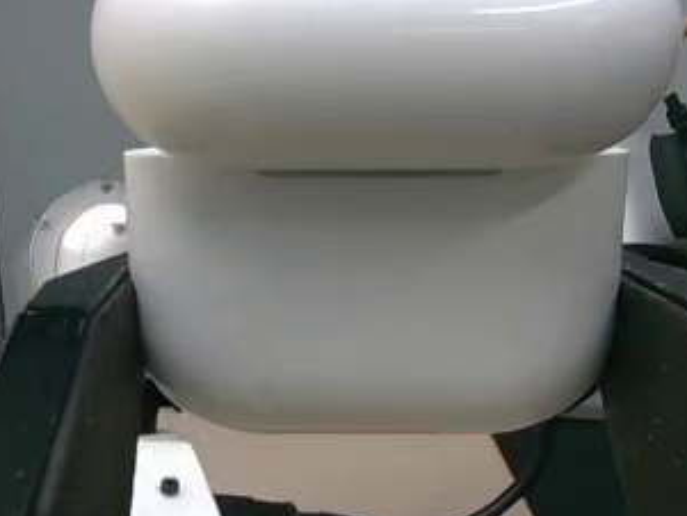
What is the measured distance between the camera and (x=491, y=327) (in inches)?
3.51

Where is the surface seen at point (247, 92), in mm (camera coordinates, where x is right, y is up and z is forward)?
(-8, 13, 71)

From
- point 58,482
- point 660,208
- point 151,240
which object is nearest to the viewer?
point 58,482

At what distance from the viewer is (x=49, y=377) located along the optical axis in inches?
2.78

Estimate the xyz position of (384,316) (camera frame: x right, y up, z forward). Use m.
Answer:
(0.004, -0.006, 0.089)

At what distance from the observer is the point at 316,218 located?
8.5 cm

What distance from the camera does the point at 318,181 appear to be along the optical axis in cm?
8.4

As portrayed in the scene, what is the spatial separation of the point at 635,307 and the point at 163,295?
4.6cm

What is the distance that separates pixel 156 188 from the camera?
8.4 centimetres

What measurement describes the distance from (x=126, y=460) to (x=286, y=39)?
0.04 metres

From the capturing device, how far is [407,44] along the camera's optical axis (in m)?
0.07

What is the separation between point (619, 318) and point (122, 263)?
0.05 meters

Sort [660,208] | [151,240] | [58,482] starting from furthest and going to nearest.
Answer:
1. [660,208]
2. [151,240]
3. [58,482]

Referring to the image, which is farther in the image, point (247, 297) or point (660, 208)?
point (660, 208)

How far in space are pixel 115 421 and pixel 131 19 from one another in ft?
0.12

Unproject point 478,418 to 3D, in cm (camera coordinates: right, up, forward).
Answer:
(1.3, -1.6, 9.2)

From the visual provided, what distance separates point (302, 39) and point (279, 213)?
0.02m

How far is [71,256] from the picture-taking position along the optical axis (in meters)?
0.29

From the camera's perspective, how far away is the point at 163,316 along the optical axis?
0.09 meters

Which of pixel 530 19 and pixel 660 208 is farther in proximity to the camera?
pixel 660 208

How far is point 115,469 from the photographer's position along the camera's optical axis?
0.08 metres

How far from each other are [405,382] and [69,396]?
3.5 centimetres
